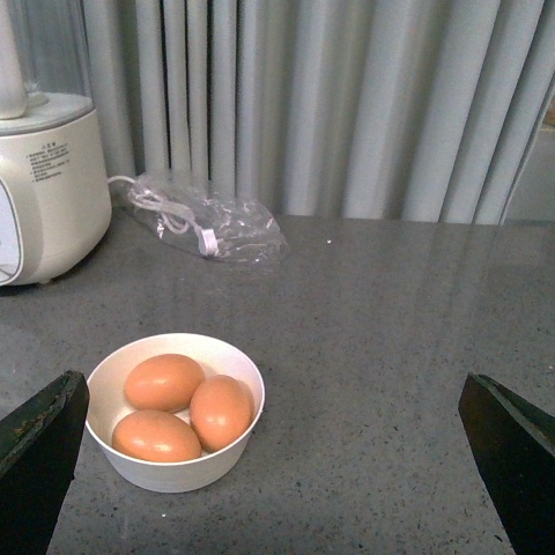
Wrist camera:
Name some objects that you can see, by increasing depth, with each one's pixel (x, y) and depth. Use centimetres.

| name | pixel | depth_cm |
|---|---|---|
| brown egg | [149, 435] | 27.6 |
| brown egg | [221, 409] | 29.3 |
| white bowl | [108, 405] | 31.9 |
| brown egg | [164, 382] | 31.9 |
| white power cord | [178, 217] | 60.3 |
| clear plastic bag | [179, 209] | 60.7 |

